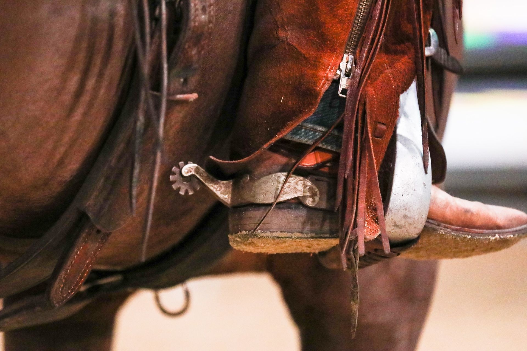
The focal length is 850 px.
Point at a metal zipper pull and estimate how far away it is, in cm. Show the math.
Pixel: (345, 73)
Opposite edges: (341, 96), (349, 53)
Apparent size = sqrt((349 - 341)^2 + (96 - 53)^2) = 44 px
True size: about 3.3 cm
Distance = focal length * true size / apparent size = 850 * 3.3 / 44 = 63.8 cm
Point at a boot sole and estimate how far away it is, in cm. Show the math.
Pixel: (282, 229)
Opposite edges: (230, 228), (337, 230)
Apparent size = sqrt((337 - 230)^2 + (230 - 228)^2) = 107 px
True size: about 8.2 cm
Distance = focal length * true size / apparent size = 850 * 8.2 / 107 = 65.1 cm
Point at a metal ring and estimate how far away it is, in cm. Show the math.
Pixel: (177, 312)
Opposite edges: (157, 306), (190, 299)
Apparent size = sqrt((190 - 157)^2 + (306 - 299)^2) = 34 px
True size: about 3.7 cm
Distance = focal length * true size / apparent size = 850 * 3.7 / 34 = 92.5 cm
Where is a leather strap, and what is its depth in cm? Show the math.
Pixel: (76, 265)
Opposite edges: (52, 305), (98, 229)
Apparent size = sqrt((98 - 52)^2 + (305 - 229)^2) = 89 px
True size: about 6.8 cm
Distance = focal length * true size / apparent size = 850 * 6.8 / 89 = 64.9 cm
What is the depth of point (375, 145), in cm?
65.1
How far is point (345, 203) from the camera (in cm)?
64.7
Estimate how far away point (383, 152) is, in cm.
65.8
